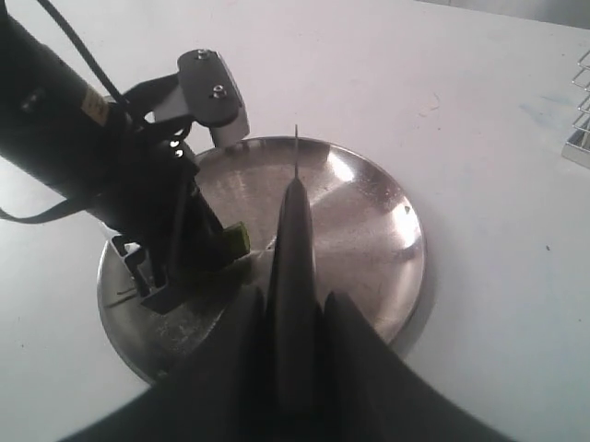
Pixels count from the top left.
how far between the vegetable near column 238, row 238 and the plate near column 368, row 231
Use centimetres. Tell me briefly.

~11.2 cm

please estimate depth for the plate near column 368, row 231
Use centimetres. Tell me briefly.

39.0 cm or so.

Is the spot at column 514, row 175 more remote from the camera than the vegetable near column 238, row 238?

yes

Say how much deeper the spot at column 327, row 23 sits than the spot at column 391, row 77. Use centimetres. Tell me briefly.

12.2 cm farther.

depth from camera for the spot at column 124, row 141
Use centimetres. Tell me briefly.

I'd estimate 25.6 cm.

